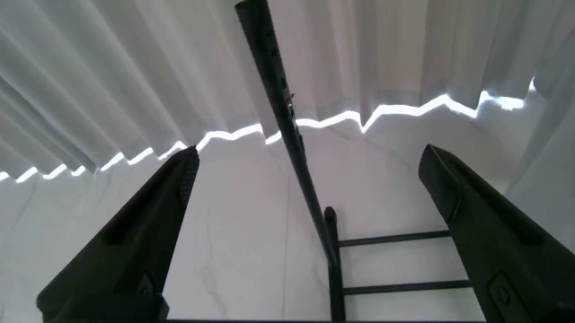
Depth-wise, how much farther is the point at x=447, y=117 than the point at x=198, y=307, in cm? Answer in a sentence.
The point at x=447, y=117 is farther by 28.9 centimetres.

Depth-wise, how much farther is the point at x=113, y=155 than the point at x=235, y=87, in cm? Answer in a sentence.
The point at x=113, y=155 is farther by 23.5 centimetres.

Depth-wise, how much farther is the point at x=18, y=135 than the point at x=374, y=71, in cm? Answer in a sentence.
The point at x=18, y=135 is farther by 20.7 centimetres.

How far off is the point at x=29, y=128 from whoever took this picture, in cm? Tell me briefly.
128.6 centimetres.

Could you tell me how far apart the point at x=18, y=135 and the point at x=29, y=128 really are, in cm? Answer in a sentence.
That's roughly 9.6 centimetres.

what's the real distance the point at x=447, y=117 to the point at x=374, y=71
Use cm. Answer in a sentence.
I'd say 34.9 centimetres.

